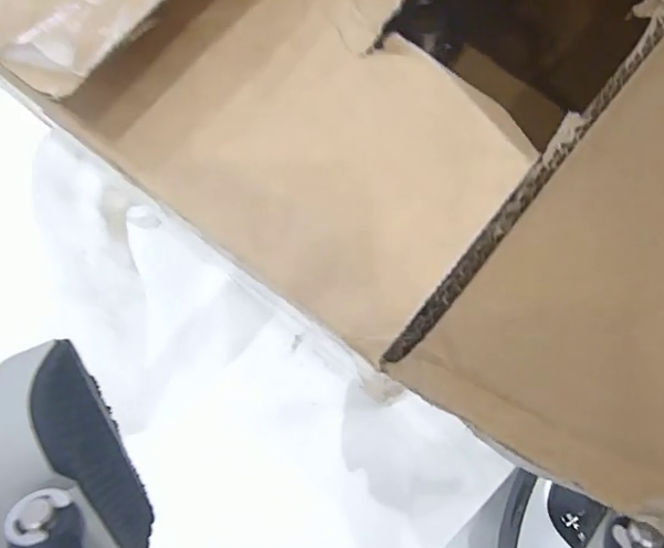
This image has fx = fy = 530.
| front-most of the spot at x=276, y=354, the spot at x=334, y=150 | spot at x=334, y=150 |
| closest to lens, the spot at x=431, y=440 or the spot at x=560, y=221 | spot at x=560, y=221 |
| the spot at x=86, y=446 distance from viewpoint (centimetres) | 9.5 |
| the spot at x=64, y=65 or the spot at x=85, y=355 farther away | spot at x=85, y=355 |
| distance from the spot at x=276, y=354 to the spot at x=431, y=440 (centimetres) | 10.7 |
